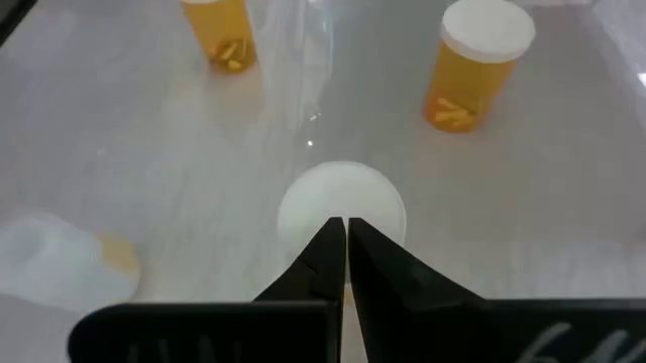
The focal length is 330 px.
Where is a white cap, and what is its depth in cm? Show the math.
Pixel: (488, 30)
Endpoints: (441, 31), (535, 31)
Size in pixels = 535 - 441 = 94 px
Real size ≈ 4.5 cm
Distance = focal length * real size / size in pixels = 330 * 4.5 / 94 = 15.8 cm
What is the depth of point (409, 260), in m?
0.075
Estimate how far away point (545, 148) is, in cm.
20.5
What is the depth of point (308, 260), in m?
0.074
